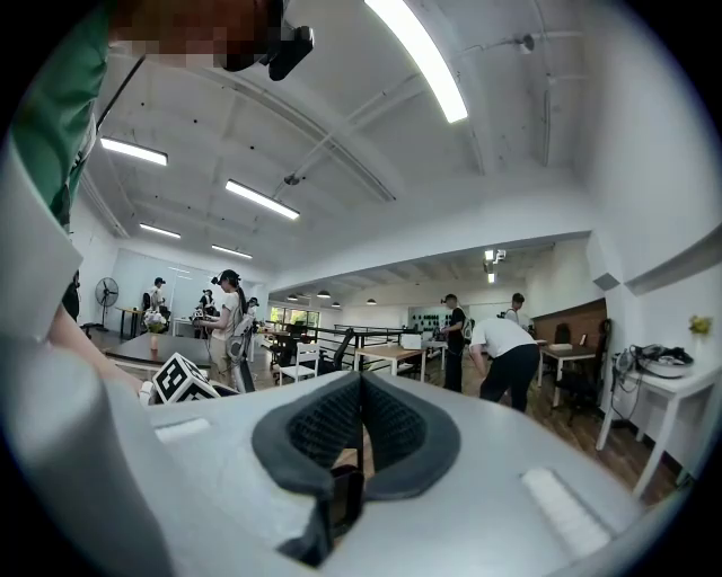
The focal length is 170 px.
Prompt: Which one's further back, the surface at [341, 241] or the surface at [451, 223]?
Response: The surface at [341, 241]

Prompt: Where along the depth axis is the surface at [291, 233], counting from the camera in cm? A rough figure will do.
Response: Approximately 491 centimetres

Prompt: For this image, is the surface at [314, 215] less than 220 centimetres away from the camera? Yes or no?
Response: No

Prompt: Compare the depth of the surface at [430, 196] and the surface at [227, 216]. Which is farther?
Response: The surface at [227, 216]

